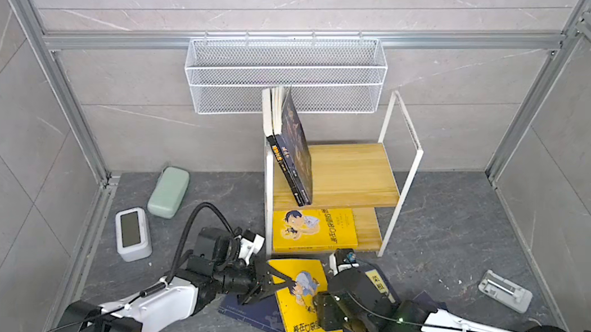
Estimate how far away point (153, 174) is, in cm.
123.2
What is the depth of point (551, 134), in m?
1.030
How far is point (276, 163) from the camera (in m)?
0.777
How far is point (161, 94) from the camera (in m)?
1.063
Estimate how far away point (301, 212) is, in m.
1.074
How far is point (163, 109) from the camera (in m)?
1.098
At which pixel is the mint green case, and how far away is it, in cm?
(167, 194), 115.4 cm
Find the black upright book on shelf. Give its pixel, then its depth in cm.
(282, 116), 76.3 cm
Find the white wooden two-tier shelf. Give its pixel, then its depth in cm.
(358, 177), 93.6 cm
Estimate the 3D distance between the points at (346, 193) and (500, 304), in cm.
46.1
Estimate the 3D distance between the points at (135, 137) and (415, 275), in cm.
84.5
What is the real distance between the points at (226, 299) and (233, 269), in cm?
20.5
